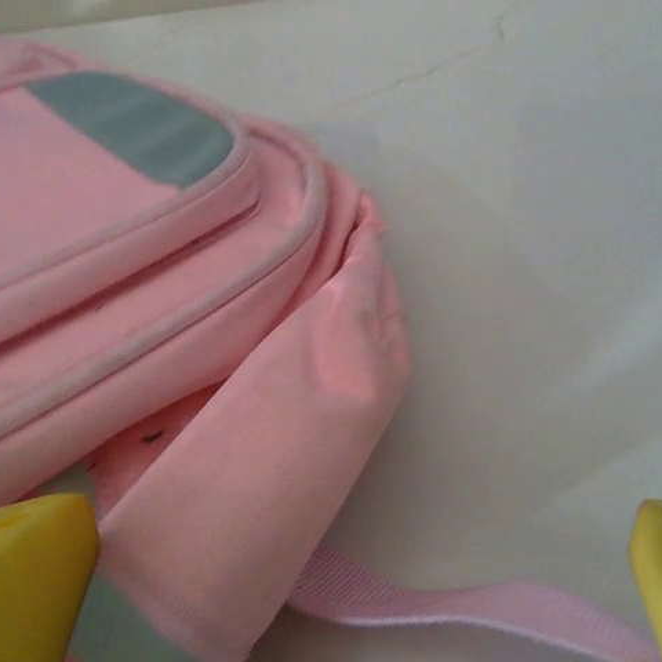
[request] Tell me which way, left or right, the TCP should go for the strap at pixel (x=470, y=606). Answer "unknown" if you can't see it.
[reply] Right
